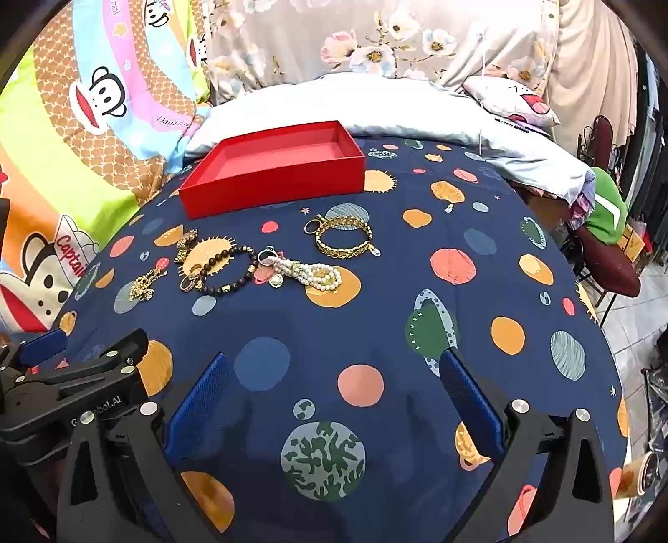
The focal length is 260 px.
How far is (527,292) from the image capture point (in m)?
0.198

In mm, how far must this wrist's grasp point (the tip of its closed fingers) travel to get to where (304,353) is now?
56

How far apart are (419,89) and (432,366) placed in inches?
48.70

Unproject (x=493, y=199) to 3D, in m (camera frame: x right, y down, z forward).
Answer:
(0.231, -0.120, 0.314)

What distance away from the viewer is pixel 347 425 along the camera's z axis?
141 mm

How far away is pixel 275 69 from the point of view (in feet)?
3.021

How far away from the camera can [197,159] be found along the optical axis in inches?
20.46

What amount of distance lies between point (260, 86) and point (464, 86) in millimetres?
1009

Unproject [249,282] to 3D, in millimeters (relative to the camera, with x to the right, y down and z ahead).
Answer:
(-78, 1, 228)

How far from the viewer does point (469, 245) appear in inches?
9.67

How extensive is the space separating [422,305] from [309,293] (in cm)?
9.3

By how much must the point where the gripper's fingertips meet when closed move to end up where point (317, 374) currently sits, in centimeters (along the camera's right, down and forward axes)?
(-1.3, 2.6, 3.7)

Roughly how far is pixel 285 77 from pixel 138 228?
1.119 meters

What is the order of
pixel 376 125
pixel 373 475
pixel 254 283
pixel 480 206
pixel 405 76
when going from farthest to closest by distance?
pixel 405 76, pixel 376 125, pixel 480 206, pixel 254 283, pixel 373 475

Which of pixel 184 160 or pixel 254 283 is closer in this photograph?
pixel 254 283

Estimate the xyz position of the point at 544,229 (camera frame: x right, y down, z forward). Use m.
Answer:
(0.290, -0.072, 0.268)

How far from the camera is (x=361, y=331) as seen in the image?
0.187 metres

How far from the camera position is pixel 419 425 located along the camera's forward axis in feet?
0.452

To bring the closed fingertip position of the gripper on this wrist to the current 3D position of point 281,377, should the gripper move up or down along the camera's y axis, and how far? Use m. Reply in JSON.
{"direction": "down", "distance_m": 0.029}

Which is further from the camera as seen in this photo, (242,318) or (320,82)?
(320,82)

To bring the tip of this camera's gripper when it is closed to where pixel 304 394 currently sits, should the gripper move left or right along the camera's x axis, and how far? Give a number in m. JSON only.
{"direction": "left", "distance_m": 0.021}

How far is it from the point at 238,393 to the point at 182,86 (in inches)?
38.11

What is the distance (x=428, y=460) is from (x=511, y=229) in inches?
10.95

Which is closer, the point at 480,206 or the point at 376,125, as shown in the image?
the point at 480,206

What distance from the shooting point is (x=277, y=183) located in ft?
0.955

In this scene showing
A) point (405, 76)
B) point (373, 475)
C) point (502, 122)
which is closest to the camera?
point (373, 475)

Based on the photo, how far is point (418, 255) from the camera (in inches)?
9.37
